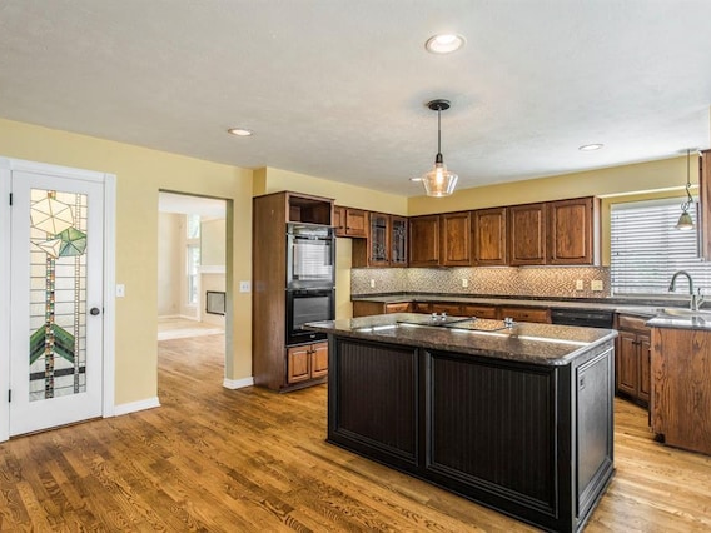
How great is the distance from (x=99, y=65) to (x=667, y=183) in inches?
203

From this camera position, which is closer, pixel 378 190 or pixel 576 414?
pixel 576 414

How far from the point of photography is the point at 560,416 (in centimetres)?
209

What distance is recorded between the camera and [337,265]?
6.01 metres

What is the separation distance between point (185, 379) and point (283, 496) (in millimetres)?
3183

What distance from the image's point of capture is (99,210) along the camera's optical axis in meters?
3.90

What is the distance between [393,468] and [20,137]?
12.5 feet

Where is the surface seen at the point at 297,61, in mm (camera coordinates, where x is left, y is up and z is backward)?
(328, 1161, -2435)

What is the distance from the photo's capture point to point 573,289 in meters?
5.31

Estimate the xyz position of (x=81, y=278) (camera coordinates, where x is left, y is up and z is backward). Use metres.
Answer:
(2.40, -0.11, -3.83)

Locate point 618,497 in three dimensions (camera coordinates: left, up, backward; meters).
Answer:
(-1.53, -1.34, -2.44)

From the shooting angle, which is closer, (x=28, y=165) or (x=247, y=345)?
(x=28, y=165)

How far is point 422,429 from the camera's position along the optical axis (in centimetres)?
265

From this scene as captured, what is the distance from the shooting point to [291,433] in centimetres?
348

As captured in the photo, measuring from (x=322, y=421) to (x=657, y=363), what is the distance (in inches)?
107

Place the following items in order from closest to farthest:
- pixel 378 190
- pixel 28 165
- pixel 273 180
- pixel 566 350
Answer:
pixel 566 350 → pixel 28 165 → pixel 273 180 → pixel 378 190

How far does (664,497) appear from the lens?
2.43m

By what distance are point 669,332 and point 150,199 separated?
4.62m

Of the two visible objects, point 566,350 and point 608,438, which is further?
point 608,438

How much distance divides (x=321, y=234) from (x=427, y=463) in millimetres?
2972

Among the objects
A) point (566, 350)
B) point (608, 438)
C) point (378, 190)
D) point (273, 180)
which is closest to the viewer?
point (566, 350)

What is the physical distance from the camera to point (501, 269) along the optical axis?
19.5 ft

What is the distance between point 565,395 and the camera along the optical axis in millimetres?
2083
